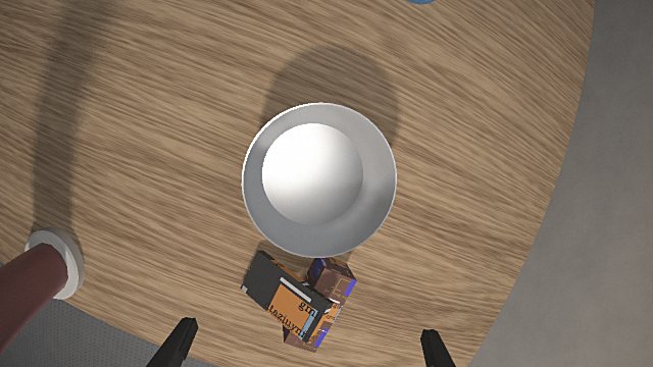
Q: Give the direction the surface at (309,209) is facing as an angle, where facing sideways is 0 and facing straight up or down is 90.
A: 90°
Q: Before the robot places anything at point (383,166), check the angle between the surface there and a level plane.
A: 79°
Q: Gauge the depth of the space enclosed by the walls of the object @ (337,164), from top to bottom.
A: 56 mm
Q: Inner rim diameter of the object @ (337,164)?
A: 136 mm
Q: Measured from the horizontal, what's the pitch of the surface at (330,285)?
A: 0°
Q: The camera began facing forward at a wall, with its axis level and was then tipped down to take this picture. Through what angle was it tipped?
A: 77°
